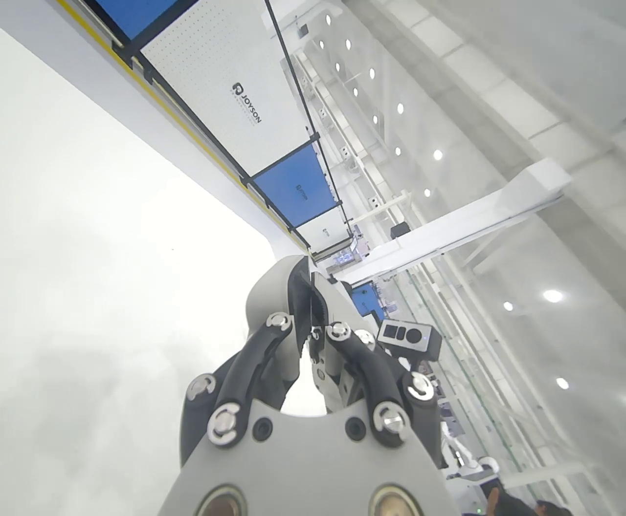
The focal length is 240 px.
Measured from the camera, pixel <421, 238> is 2898 mm away.
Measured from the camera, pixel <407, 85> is 3653 mm away.
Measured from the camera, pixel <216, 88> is 1766 mm away.
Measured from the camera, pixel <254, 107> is 1967 mm away.
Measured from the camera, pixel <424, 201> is 4507 mm away.
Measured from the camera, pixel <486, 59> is 2525 mm away.
